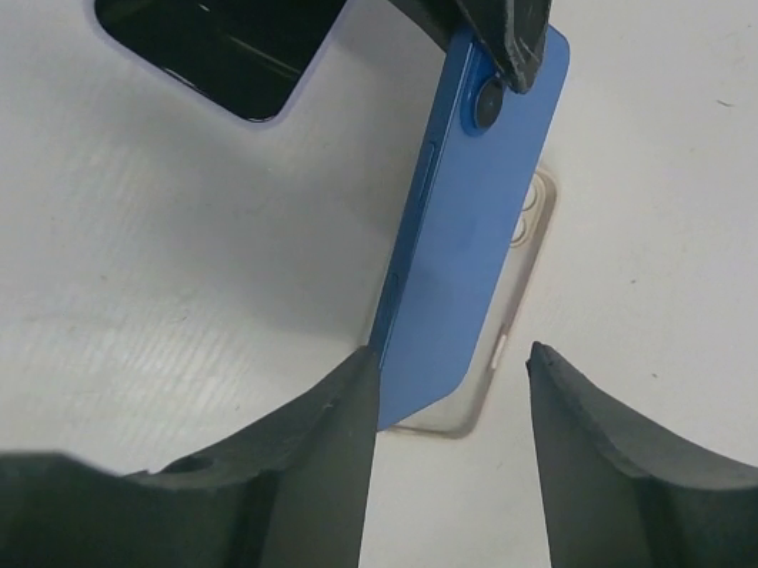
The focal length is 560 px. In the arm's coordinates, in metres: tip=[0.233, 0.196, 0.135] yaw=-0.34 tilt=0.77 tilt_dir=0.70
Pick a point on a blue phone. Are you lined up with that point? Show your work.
Blue phone: pixel (487, 132)
Where the gripper would land, going straight down: (414, 327)
Offset right in the picture ≈ 0.025 m
Offset up in the picture ≈ 0.059 m
Picture right, in the arm's axes = (cos(yaw), sin(yaw)) = (cos(-0.34), sin(-0.34)) = (0.943, -0.333)
Picture up, in the arm's axes = (-sin(yaw), cos(yaw)) = (0.333, 0.943)
Move = offset right * picture right + offset up * picture up = 0.025 * (0.943, -0.333) + 0.059 * (0.333, 0.943) = (0.043, 0.047) m
New position = tip + move = (0.233, 0.196) + (0.043, 0.047) = (0.276, 0.243) m
Distance to move = sqrt(0.043^2 + 0.047^2) = 0.064 m
Lined up (within 0.02 m)? 0.064 >= 0.02, so no
